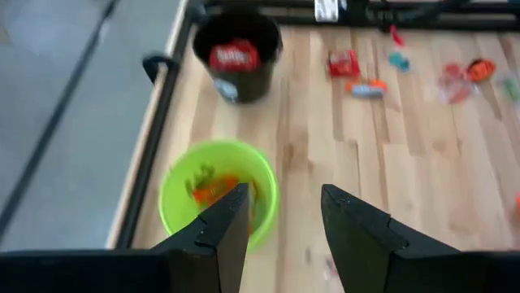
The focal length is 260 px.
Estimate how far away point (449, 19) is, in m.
0.561
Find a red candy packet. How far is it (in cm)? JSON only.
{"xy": [233, 56], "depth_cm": 48.0}
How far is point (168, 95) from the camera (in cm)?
51.6
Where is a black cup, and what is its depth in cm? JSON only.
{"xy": [242, 86], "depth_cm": 44.8}
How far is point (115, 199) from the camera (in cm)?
130.5
